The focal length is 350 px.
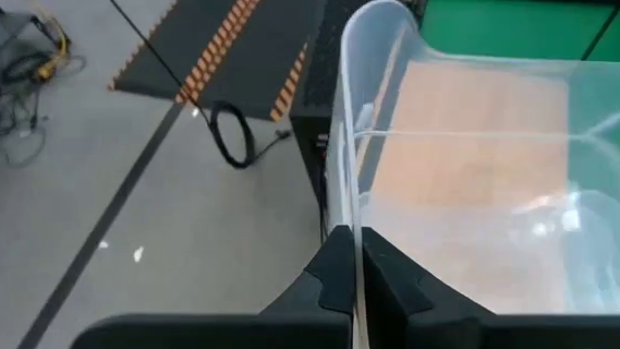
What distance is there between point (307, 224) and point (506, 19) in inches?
37.05

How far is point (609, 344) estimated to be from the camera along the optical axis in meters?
0.034

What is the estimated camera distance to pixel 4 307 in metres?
1.355

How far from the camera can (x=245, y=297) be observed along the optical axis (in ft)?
4.034

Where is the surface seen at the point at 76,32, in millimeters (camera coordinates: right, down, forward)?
(-1422, -867, 2212)

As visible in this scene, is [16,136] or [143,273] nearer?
[143,273]

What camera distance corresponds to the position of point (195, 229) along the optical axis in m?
1.395

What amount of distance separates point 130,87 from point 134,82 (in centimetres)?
3.9

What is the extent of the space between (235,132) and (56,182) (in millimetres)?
859

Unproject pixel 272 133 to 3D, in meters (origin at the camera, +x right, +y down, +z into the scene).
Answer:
(-0.162, -0.180, 1.575)

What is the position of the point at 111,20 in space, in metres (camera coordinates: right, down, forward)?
(-1.221, -0.950, 2.230)

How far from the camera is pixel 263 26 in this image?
193.1 centimetres

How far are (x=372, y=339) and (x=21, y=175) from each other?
6.917ft

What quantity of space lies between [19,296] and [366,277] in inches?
69.72

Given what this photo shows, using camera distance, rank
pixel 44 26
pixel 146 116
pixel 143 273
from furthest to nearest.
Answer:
1. pixel 44 26
2. pixel 146 116
3. pixel 143 273

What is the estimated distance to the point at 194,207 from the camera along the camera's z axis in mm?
1446

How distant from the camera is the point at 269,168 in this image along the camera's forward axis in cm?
148.3

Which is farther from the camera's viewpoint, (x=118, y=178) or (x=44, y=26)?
(x=44, y=26)

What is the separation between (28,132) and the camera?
1.828 meters

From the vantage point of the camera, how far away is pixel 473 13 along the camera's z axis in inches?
22.71

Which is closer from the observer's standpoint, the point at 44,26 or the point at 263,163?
the point at 263,163

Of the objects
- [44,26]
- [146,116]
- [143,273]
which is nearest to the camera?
[143,273]

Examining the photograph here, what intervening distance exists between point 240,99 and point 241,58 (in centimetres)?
28.5
